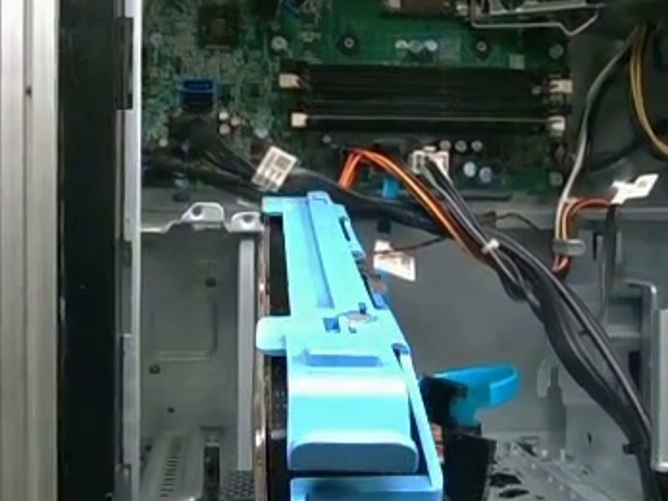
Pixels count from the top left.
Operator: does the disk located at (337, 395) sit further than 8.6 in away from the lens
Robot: no
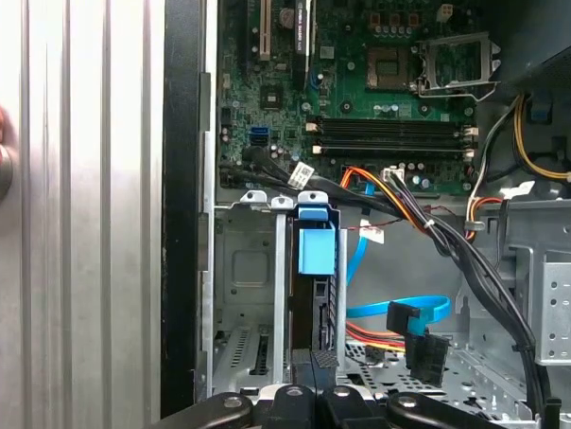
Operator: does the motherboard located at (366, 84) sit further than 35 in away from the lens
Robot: no
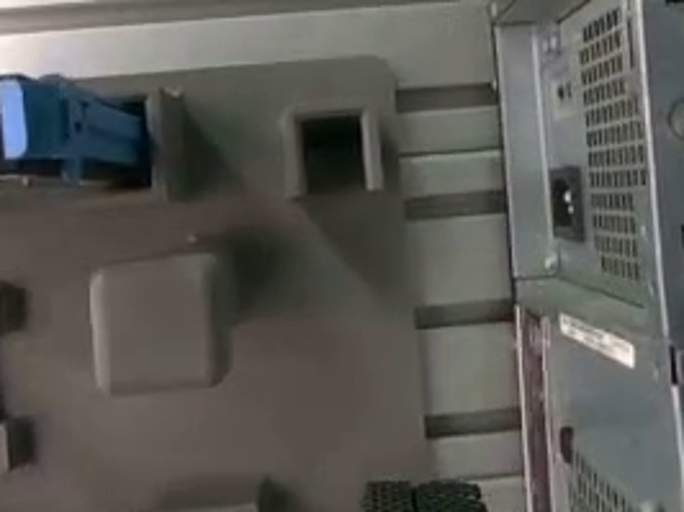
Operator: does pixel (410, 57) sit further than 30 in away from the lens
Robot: no
